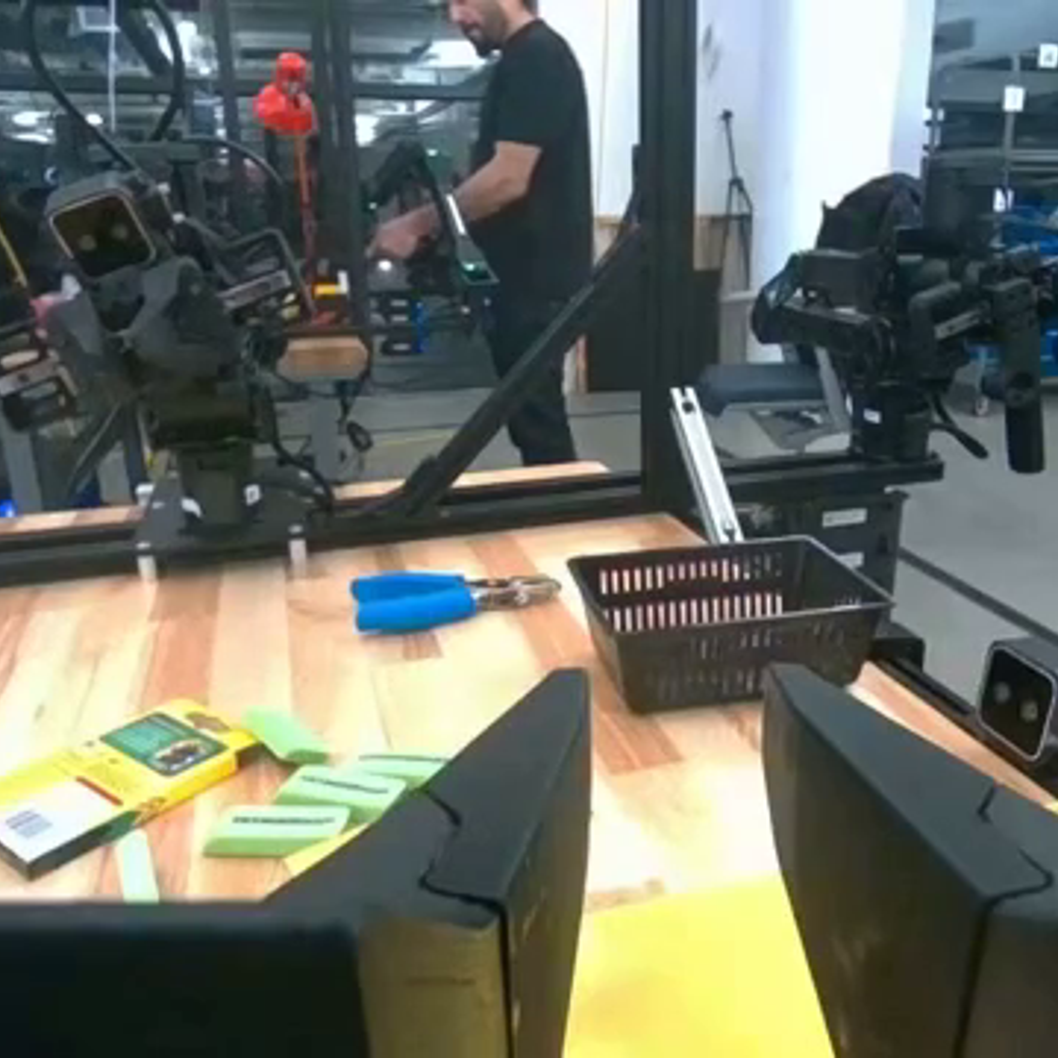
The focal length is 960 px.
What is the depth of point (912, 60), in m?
3.830
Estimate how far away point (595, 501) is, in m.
0.814
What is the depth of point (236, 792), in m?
0.436
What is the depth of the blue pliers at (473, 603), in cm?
62.7
